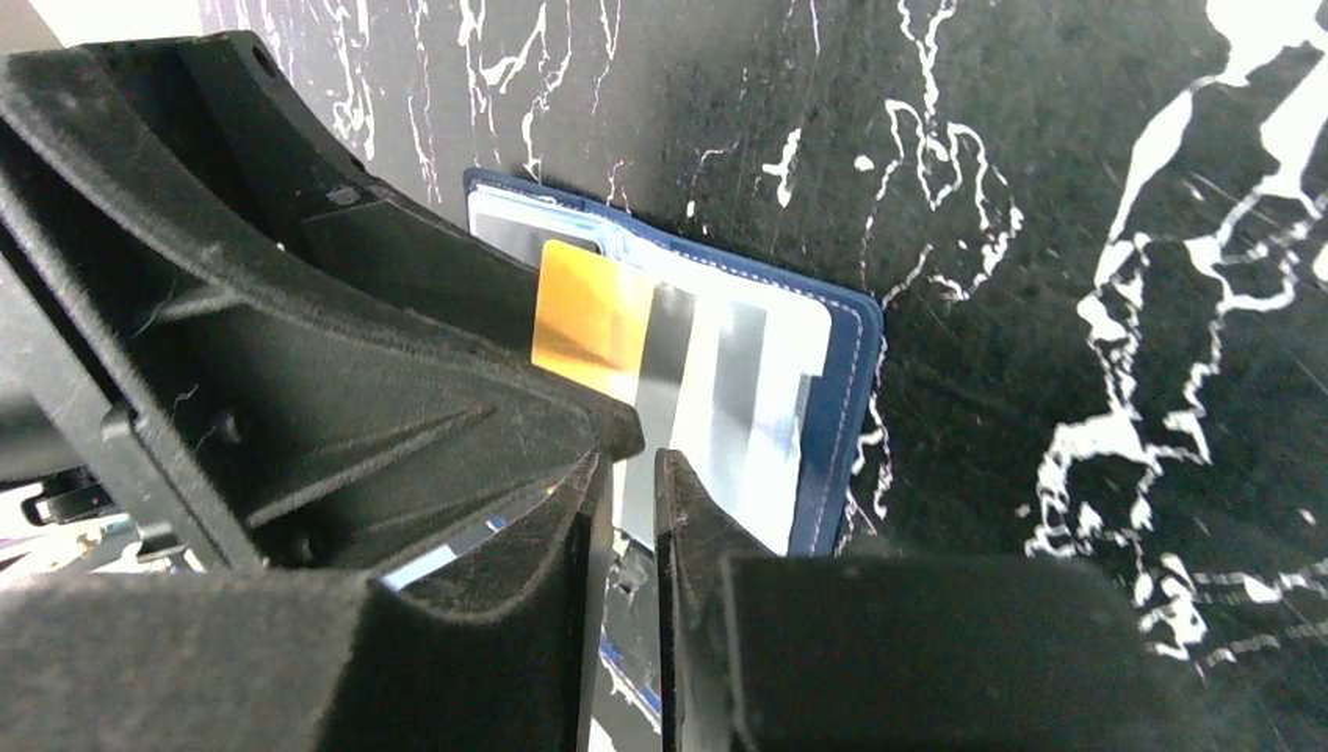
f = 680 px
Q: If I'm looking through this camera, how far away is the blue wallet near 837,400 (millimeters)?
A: 153
